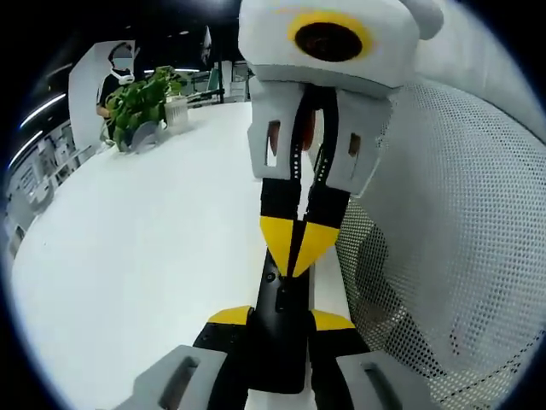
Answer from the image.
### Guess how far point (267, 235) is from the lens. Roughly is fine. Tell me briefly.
Somewhere near 120 millimeters.

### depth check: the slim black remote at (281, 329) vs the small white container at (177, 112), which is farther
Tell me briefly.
I'd go with the small white container.

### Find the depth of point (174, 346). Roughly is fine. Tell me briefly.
The depth is 98 millimeters.

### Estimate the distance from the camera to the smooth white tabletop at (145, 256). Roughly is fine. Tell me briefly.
Depth: 157 millimeters.

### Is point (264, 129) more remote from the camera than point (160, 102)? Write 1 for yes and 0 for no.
0

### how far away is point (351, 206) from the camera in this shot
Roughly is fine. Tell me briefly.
About 191 millimeters.

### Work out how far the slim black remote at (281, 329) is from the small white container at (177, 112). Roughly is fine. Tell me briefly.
About 592 millimeters, straight-line.

